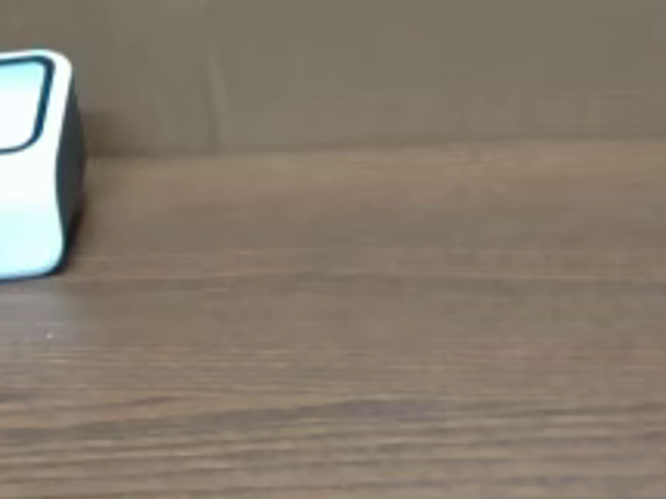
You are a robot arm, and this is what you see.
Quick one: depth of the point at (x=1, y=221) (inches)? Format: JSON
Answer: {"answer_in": 19.8}
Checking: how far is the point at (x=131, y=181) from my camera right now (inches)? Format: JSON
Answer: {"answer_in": 24.6}
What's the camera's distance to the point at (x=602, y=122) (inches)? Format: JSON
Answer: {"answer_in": 24.2}
